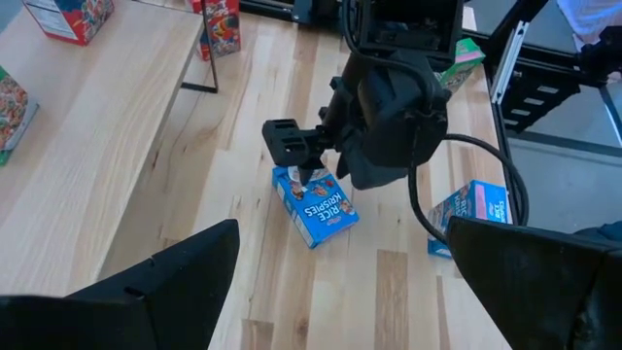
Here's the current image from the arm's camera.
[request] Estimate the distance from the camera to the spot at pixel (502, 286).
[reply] 8.1 centimetres
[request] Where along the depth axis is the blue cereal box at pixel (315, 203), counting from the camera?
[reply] 43.6 centimetres
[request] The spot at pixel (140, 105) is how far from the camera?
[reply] 33.3 centimetres
